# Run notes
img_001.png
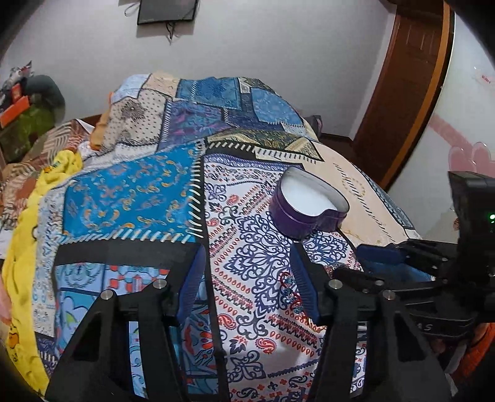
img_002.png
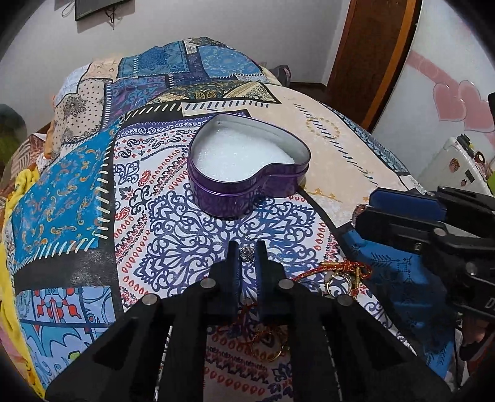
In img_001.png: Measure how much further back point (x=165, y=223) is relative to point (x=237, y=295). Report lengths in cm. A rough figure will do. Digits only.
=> 3
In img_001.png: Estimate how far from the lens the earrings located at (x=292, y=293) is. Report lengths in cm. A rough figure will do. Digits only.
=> 15
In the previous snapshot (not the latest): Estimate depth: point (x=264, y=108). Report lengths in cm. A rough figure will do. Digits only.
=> 69
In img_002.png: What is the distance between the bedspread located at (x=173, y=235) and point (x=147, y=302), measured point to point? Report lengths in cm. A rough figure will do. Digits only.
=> 7
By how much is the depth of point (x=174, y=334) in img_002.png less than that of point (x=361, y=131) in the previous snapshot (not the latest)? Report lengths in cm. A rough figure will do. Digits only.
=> 176
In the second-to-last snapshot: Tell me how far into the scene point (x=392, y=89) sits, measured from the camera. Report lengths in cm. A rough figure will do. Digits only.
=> 125
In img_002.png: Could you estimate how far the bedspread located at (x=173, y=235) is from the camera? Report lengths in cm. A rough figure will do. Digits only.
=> 13
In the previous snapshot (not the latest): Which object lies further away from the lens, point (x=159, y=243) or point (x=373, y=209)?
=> point (x=373, y=209)
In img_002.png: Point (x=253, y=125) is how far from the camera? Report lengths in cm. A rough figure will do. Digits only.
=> 17
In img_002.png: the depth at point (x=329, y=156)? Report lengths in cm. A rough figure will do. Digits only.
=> 21
